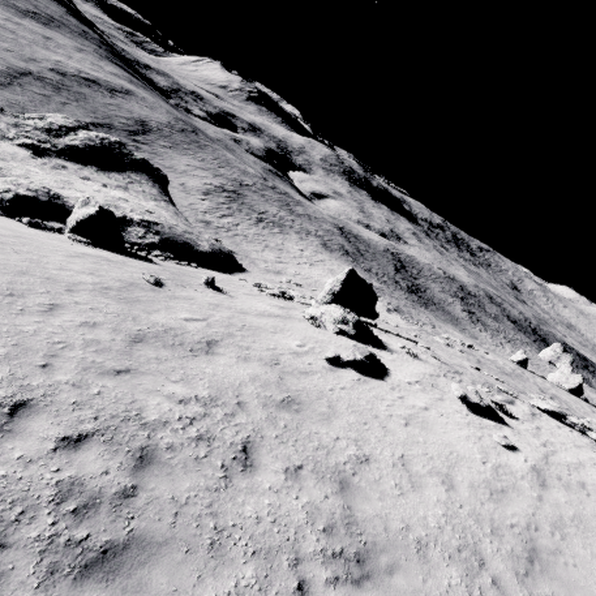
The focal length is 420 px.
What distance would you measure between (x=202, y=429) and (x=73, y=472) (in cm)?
268

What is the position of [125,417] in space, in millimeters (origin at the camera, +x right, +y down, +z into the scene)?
(-3146, 2189, 7255)

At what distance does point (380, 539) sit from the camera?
25.2 ft

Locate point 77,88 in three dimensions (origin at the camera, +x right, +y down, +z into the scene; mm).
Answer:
(-37838, -35804, 68930)

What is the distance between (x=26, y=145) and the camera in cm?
3194

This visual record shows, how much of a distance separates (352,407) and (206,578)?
6907mm

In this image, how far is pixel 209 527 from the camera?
6.13 meters

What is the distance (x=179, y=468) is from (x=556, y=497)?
9.85 meters

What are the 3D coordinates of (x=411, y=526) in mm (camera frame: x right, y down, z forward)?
(2206, 4535, 8402)

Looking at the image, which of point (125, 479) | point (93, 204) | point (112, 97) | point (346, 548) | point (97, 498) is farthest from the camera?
point (112, 97)

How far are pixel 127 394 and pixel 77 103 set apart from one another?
231 ft

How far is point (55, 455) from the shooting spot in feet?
19.1

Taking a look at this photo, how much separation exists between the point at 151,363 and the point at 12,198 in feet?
49.6

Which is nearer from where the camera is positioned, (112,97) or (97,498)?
(97,498)

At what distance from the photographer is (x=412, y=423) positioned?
12069 millimetres

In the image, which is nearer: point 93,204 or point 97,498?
point 97,498

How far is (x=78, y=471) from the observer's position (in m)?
5.79

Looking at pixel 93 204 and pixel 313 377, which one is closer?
pixel 313 377

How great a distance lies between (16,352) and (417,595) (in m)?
8.28

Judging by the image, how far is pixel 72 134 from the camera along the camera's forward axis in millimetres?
38157

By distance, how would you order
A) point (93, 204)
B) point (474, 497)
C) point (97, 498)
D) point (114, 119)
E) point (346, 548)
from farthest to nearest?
point (114, 119) > point (93, 204) > point (474, 497) > point (346, 548) > point (97, 498)

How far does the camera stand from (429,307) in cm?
7864

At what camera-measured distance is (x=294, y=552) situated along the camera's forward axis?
650 centimetres
